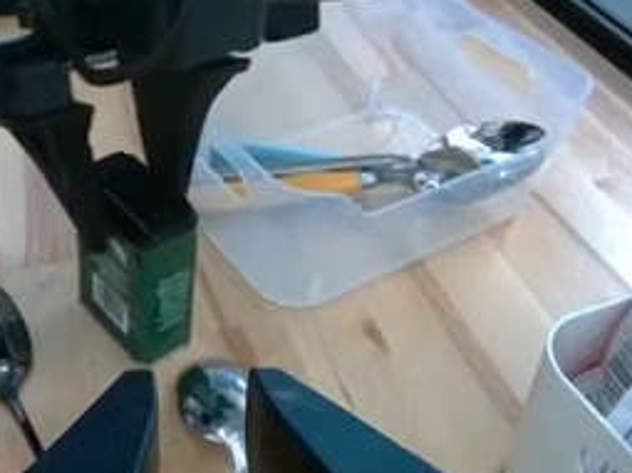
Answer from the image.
distance camera to point 506,303 (m): 0.440
distance camera to the green spice tin located at 144,283 (m): 0.334
distance camera to point 608,234 (m): 0.495
distance camera to point 201,256 (m): 0.434
distance camera to point 335,50 (m): 0.613
distance camera to point 390,387 (m): 0.386
point 566,100 camera range (m): 0.598
point 519,394 distance to camera (m): 0.395
